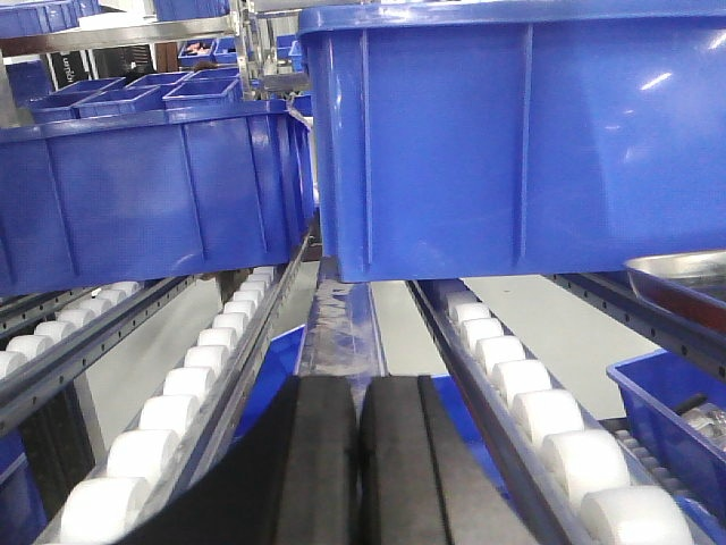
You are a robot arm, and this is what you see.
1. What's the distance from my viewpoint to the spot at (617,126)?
about 34.6 centimeters
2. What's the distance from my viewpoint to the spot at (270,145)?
about 57.8 centimeters
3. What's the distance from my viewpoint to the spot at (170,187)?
about 56.2 centimeters
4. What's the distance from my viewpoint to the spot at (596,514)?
about 19.6 centimeters
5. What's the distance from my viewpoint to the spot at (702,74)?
about 34.3 centimeters
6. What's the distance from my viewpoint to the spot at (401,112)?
about 33.3 centimeters
